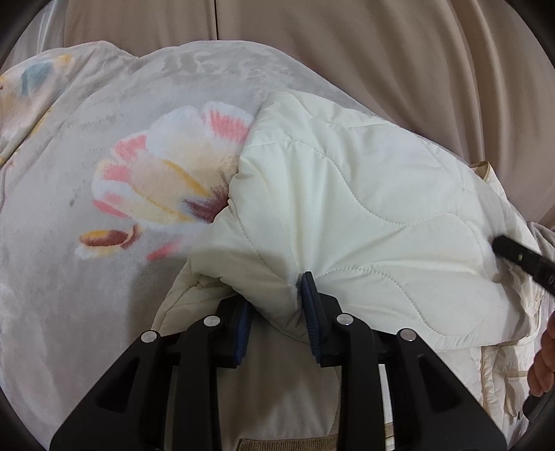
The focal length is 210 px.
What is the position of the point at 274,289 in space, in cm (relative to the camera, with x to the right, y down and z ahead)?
(-0.1, 2.9, 9.8)

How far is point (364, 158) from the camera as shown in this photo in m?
0.17

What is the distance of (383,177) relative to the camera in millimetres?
165

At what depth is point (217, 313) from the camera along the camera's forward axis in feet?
0.28

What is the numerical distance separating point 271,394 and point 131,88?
14.30 inches

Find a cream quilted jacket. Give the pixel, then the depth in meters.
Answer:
(364,215), 0.148 meters

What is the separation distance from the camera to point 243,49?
0.23 meters

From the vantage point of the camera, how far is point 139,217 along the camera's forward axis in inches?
5.31

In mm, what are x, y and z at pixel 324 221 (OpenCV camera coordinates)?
(32, -4, 143)

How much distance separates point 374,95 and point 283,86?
0.528 feet

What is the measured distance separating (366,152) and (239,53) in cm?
23.4

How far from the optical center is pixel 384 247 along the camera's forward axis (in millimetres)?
140

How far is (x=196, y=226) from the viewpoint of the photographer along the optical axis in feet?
0.47

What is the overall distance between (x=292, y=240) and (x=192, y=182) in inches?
3.65

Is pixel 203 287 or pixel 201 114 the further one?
pixel 201 114

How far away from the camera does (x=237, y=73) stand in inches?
8.66

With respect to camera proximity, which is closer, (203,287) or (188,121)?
(203,287)

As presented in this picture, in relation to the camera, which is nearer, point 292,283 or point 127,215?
point 292,283

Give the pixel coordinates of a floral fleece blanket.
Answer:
[87,194]
